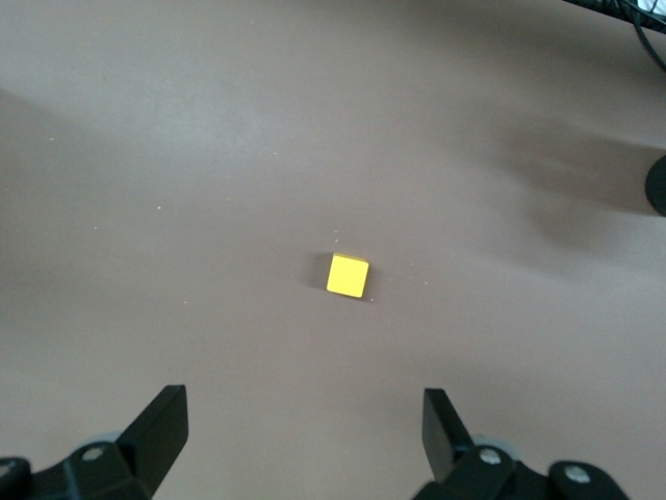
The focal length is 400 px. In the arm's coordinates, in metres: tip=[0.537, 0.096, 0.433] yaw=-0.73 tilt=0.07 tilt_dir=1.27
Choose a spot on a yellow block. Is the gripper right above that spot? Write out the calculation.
Yellow block: at (348, 275)
Spot straight below the gripper: (334, 280)
Offset right in the image: about 0.019 m
Offset up in the image: about 0.006 m
Image right, in the arm's axes = (cos(yaw), sin(yaw)) = (cos(-0.73), sin(-0.73)) = (0.745, -0.667)
Image up, in the arm's axes = (-sin(yaw), cos(yaw)) = (0.667, 0.745)
Move = offset right * image right + offset up * image up = 0.019 * (0.745, -0.667) + 0.006 * (0.667, 0.745) = (0.018, -0.008) m
New position = tip + move = (0.537, 0.096) + (0.018, -0.008) = (0.555, 0.088) m
Distance to move = sqrt(0.018^2 + (-0.008)^2) = 0.01970 m
Lined up (within 0.02 m)? 0.01970 < 0.02, so yes
